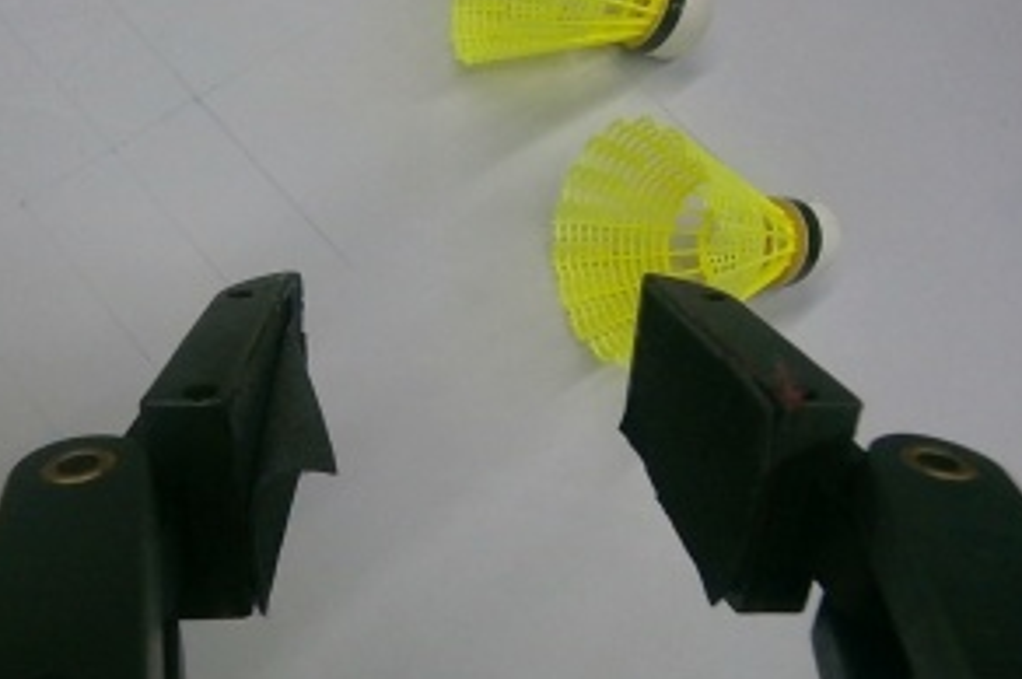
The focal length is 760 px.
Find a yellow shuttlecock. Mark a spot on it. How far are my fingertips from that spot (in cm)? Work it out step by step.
Where the fingertips would meet: pixel (464, 352), depth ≈ 10.8 cm
Yellow shuttlecock: pixel (530, 8), depth ≈ 24.2 cm
Ahead = object depth - fingertip depth = 24.2 - 10.8 = 13.4 cm
Right of the fingertips ≈ 2.7 cm
Down from the fingertips ≈ -11.6 cm
Distance = √(ahead² + right² + down²) = √(13.4² + 2.7² + (-11.6)²) = 17.9 cm
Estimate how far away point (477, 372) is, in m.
0.219
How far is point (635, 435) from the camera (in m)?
0.111
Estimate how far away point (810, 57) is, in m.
0.269
